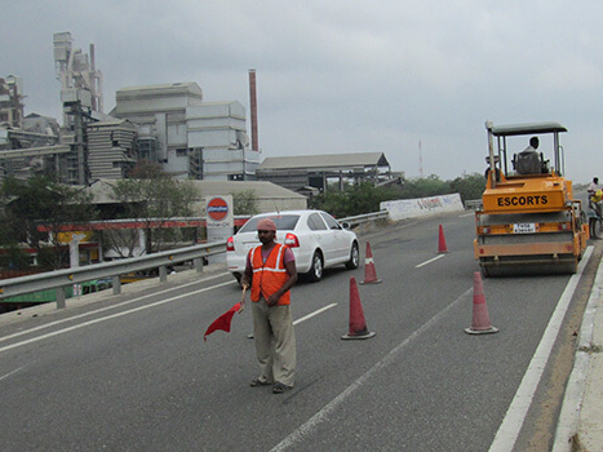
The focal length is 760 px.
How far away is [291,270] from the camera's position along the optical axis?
22.6 feet

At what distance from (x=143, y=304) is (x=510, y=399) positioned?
890cm

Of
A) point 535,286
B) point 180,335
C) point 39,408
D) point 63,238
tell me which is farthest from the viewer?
point 63,238

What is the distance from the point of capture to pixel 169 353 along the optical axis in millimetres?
8907

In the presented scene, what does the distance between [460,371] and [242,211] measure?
65920 millimetres

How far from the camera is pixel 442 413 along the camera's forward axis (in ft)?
19.2

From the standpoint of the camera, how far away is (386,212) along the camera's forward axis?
1522 inches

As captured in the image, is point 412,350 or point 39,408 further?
point 412,350

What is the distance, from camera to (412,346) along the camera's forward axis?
842 cm

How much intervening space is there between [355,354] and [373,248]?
16178 mm

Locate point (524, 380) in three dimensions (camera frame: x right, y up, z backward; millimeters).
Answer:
(2013, -1390, -6728)

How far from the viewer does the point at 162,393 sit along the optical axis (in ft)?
22.9

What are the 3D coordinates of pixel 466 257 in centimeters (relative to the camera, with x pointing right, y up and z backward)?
(415, -79, -1880)

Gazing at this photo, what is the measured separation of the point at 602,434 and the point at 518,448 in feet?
1.86

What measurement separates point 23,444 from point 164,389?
1626mm

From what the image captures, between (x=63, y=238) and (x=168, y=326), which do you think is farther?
(x=63, y=238)

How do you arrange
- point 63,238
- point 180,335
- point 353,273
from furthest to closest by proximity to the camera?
point 63,238 → point 353,273 → point 180,335

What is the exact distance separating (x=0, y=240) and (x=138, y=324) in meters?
48.7

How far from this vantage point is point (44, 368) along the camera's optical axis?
8.49 metres

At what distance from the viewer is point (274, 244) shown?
709 cm

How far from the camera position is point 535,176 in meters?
15.1

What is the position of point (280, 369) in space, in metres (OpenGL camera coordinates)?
(-0.18, -1.30, -6.84)

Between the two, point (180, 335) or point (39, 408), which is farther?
point (180, 335)
